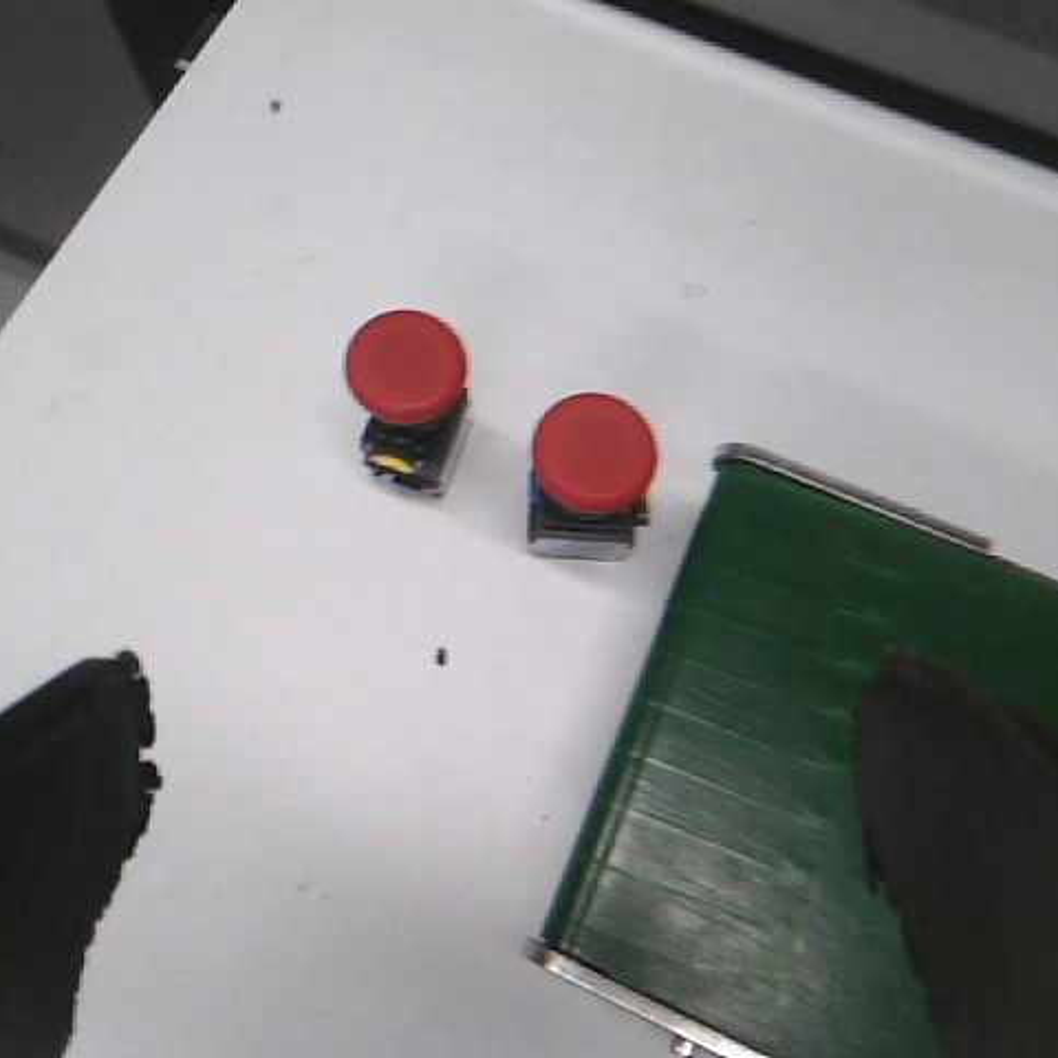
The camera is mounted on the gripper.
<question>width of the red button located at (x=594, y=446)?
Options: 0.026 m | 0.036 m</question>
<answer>0.036 m</answer>
